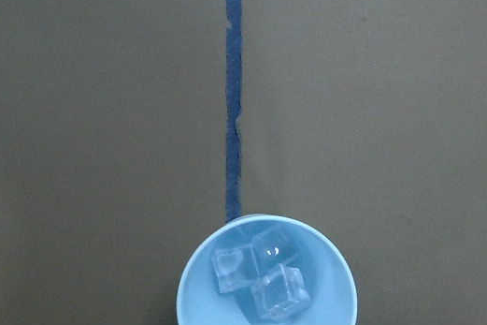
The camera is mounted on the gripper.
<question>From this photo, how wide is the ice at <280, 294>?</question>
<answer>Roughly 0.032 m.</answer>
